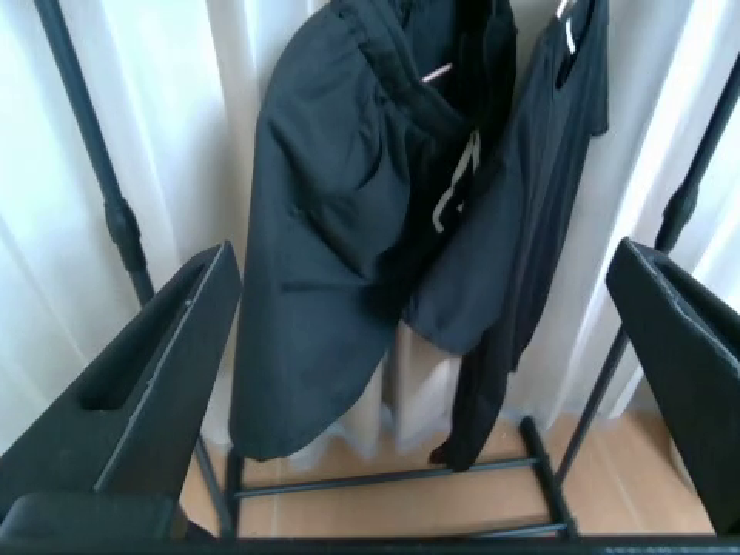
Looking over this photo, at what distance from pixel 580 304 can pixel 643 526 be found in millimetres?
579

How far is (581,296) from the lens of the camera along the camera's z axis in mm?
995

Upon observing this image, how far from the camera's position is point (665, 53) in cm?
69.6

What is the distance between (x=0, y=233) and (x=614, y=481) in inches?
55.11

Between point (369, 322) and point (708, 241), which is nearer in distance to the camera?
point (369, 322)

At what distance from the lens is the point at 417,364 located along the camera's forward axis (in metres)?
1.109

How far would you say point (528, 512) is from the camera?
3.773ft

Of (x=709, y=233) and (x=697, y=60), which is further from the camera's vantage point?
(x=709, y=233)

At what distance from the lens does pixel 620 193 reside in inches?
32.81

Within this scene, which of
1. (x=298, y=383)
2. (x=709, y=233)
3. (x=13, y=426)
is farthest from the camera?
(x=13, y=426)

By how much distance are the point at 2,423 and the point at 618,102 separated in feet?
4.753

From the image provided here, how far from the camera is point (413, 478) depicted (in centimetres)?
122.3

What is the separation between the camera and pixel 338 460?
127.4 cm

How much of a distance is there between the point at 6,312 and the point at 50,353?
0.424ft

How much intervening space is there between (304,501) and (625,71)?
1092 millimetres

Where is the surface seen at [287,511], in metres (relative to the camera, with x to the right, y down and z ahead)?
(-0.191, 0.543, 1.164)

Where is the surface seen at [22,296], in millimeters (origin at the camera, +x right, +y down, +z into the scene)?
(-635, 35, 932)

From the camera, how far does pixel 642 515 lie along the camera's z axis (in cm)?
114.9

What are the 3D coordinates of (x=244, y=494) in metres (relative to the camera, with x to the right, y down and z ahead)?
(-0.300, 0.520, 1.205)

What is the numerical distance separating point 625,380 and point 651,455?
0.771ft

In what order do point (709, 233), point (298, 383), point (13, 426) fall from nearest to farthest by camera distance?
point (298, 383) < point (709, 233) < point (13, 426)

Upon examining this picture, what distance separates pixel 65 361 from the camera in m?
1.056

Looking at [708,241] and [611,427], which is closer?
[708,241]
